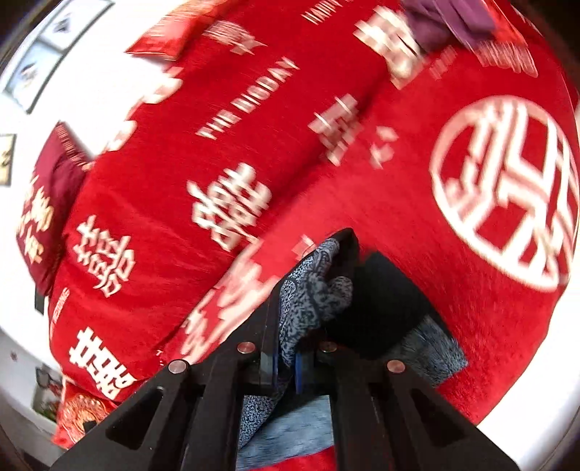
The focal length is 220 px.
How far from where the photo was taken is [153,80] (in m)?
0.396

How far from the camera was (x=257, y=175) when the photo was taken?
479 mm

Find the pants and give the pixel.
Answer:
(311, 290)

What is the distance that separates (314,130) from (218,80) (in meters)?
0.280

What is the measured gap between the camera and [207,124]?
1.491 feet

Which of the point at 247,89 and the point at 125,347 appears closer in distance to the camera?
the point at 247,89

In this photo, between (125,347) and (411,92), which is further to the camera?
(125,347)

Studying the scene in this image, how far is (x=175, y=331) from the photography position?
1.941 ft

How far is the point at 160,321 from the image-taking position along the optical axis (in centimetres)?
57.5

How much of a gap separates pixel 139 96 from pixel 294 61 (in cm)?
42.7

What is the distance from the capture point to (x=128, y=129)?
1.403 feet

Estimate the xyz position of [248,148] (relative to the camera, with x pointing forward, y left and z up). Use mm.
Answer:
(465, 83, 224)

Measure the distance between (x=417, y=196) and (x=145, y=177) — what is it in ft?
1.901

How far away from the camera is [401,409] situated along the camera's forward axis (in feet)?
0.152

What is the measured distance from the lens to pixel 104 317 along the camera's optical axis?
0.569 m

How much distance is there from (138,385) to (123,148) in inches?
33.81

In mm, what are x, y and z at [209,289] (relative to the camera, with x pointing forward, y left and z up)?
(574, 204, -114)

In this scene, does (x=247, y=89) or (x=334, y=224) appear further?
(x=247, y=89)
